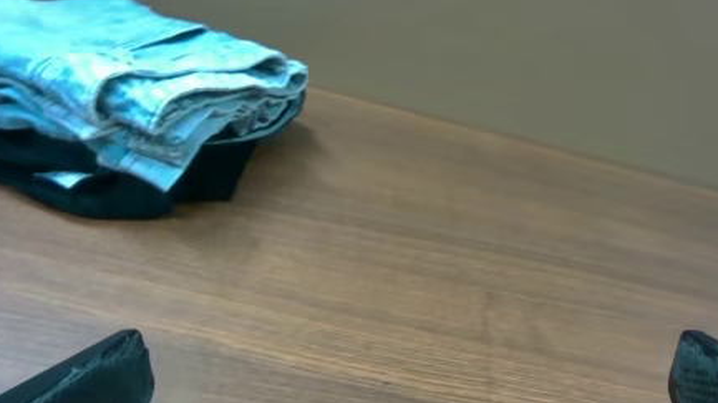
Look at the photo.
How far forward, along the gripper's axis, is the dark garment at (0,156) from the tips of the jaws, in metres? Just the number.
0.239
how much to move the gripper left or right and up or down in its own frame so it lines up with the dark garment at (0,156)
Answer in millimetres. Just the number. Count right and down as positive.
[-267, 73]
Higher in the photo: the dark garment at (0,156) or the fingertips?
the dark garment at (0,156)
